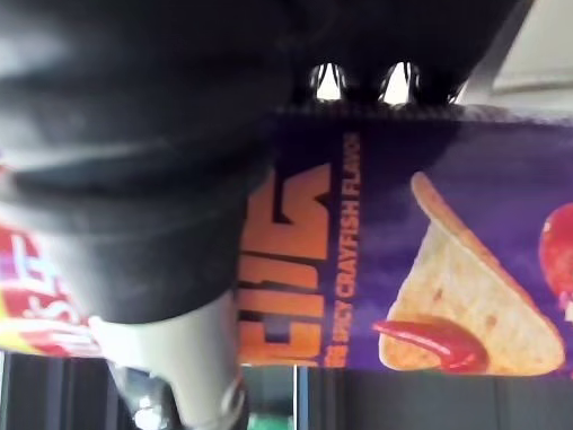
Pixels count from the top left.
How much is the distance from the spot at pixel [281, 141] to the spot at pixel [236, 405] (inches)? 2.4 in
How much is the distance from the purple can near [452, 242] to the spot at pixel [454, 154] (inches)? 0.8 in
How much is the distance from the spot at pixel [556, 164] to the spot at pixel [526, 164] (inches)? 0.3 in
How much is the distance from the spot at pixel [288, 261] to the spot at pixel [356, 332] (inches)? 0.9 in
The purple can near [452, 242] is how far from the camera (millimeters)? 75 mm
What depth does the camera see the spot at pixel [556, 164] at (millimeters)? 75 mm
